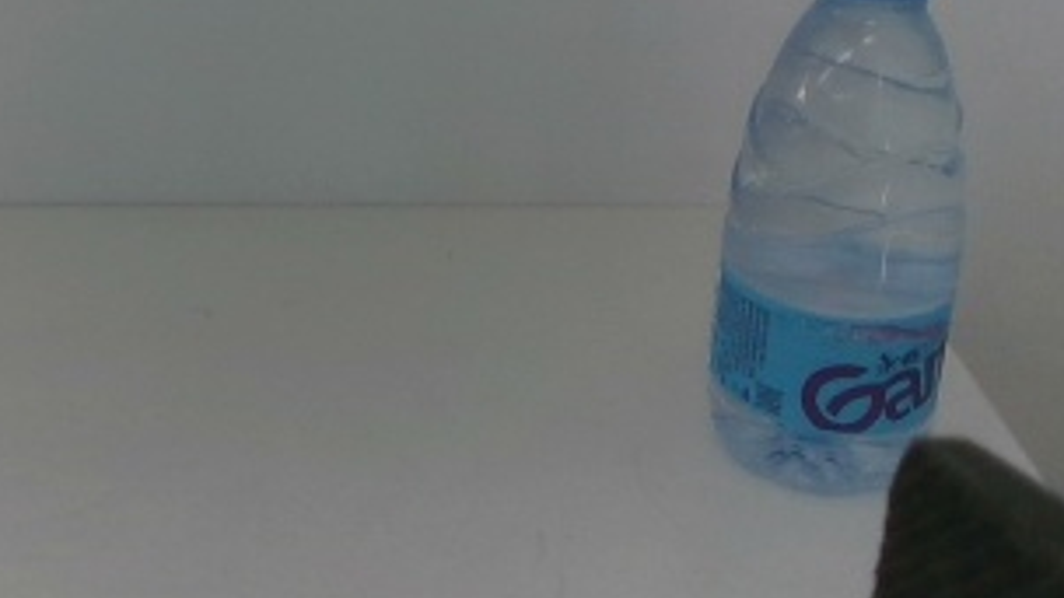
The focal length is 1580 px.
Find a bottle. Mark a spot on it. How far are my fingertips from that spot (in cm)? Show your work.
Where the fingertips would meet: at (399, 554), depth ≈ 11.9 cm
Bottle: at (845, 222), depth ≈ 43.8 cm
Ahead = object depth − fingertip depth = 43.8 − 11.9 = 31.9 cm
Right of the fingertips ≈ 14.1 cm
Down from the fingertips ≈ -0.7 cm
Total distance = √(ahead² + right² + down²) = √(31.9² + 14.1² + (-0.7)²) = 34.9 cm
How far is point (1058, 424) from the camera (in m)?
0.695
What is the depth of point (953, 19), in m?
0.626
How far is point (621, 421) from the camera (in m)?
0.502
